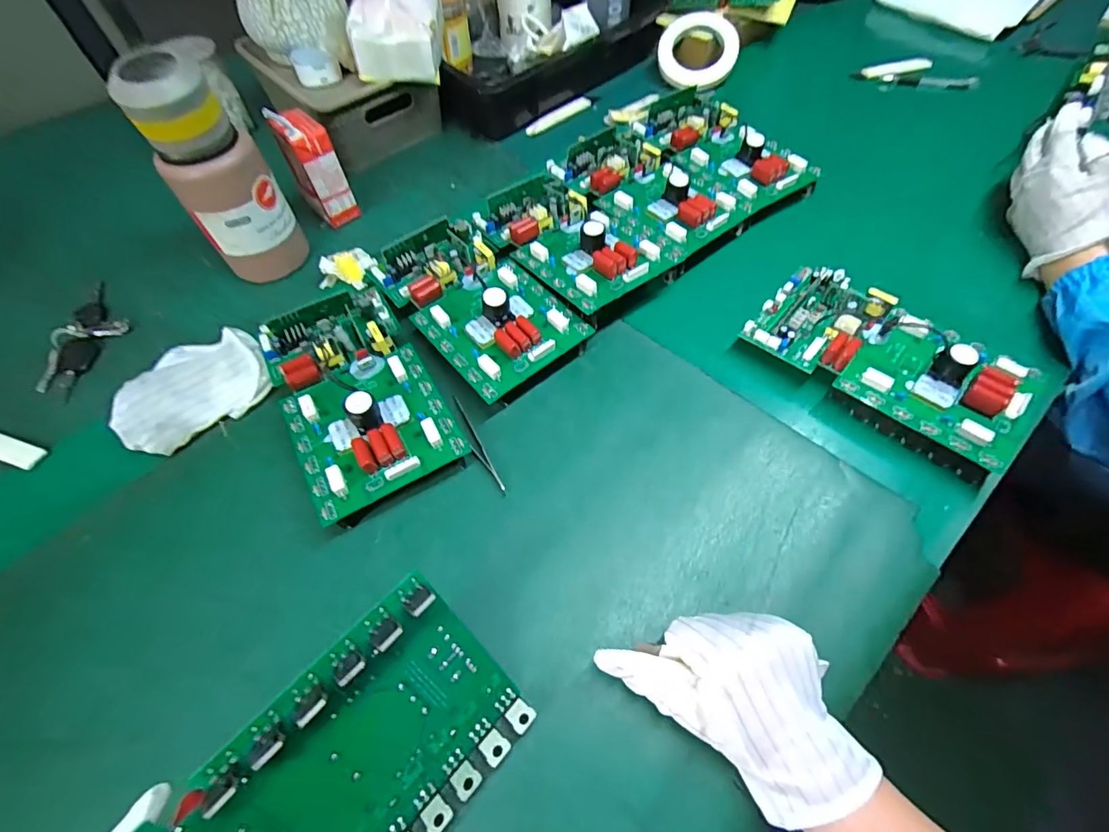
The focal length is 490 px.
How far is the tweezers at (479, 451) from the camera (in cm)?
43.4
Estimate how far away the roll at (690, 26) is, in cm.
73.4
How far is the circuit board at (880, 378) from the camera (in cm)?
45.1
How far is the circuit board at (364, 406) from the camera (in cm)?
44.2
